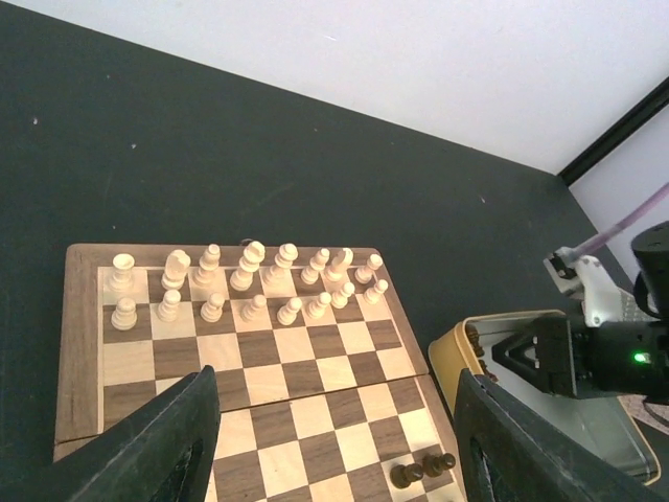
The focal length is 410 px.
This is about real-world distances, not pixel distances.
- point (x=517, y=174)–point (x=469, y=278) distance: 36.9 cm
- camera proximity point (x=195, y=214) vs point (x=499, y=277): point (x=195, y=214)
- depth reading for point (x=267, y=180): 47.5 cm
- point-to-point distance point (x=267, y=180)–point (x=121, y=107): 17.5 cm
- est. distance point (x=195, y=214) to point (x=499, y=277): 40.2 cm
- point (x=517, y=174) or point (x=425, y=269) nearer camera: point (x=425, y=269)
